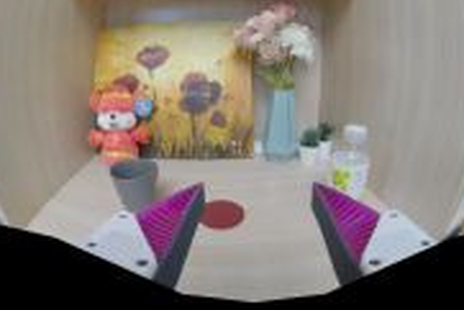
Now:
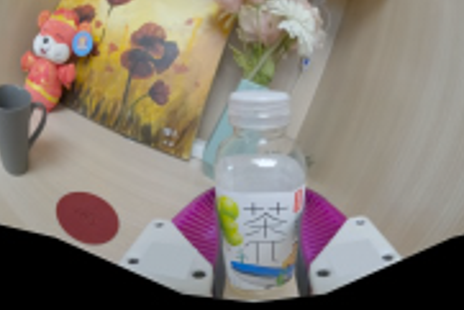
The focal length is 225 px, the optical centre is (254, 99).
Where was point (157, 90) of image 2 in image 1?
[217, 118]
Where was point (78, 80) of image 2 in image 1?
[150, 134]
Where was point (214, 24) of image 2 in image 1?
[238, 58]
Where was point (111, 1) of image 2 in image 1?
[148, 66]
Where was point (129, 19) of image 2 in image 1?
[171, 75]
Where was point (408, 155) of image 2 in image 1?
[389, 106]
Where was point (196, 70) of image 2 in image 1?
[238, 94]
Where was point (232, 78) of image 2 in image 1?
[262, 90]
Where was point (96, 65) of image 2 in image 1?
[159, 118]
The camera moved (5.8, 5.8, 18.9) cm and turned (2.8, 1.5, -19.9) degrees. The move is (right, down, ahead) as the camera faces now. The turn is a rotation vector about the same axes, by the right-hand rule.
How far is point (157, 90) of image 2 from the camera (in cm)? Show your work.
Match in image 1: (217, 118)
Lens distortion: too large to triangulate
Estimated depth ≈ 42.4 cm
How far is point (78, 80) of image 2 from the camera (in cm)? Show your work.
Match in image 1: (150, 134)
Lens distortion: too large to triangulate
Estimated depth ≈ 39.1 cm
